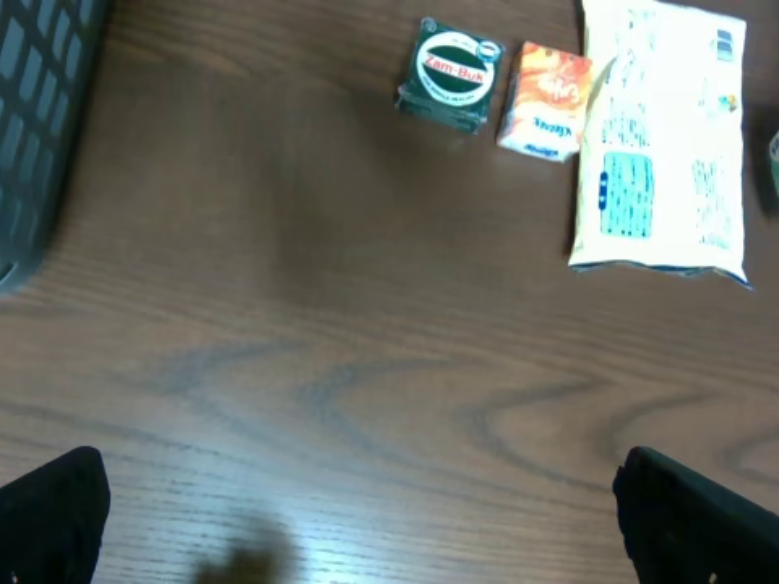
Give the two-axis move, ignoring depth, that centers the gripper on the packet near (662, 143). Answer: Right 0.212m, up 0.006m.
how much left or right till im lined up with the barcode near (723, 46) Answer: Right 0.264m.
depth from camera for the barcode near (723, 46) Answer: 0.377m.
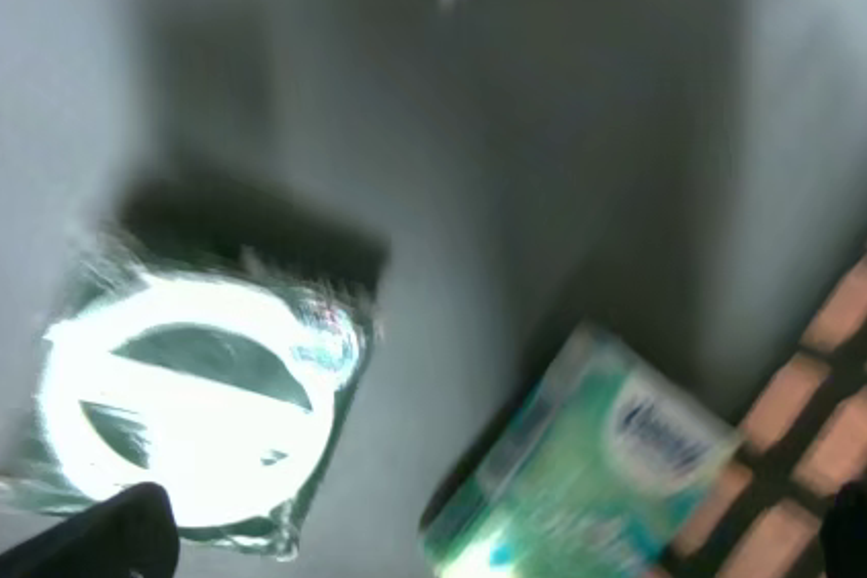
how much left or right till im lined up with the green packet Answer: Right 0.023m.
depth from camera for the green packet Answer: 0.170m.
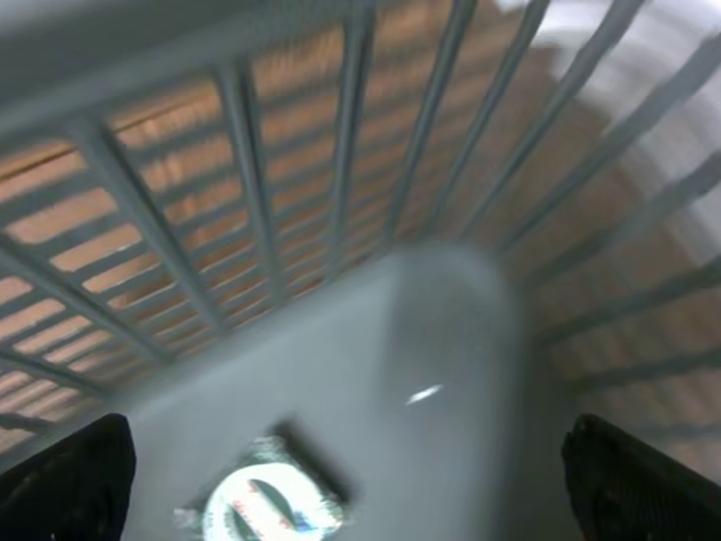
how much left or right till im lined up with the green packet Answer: Left 0.042m.
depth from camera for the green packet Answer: 0.276m.
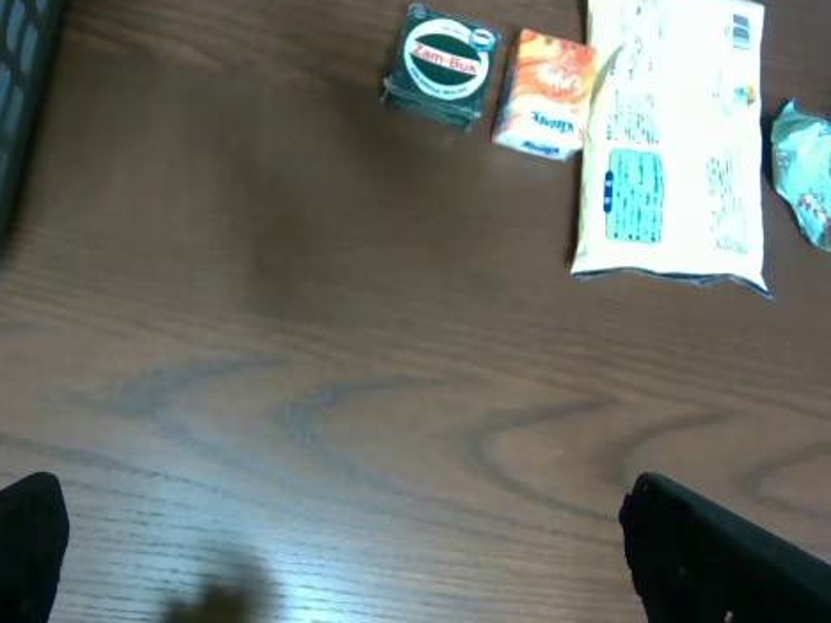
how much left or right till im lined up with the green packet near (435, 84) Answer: Right 0.060m.
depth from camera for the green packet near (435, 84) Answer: 0.360m.
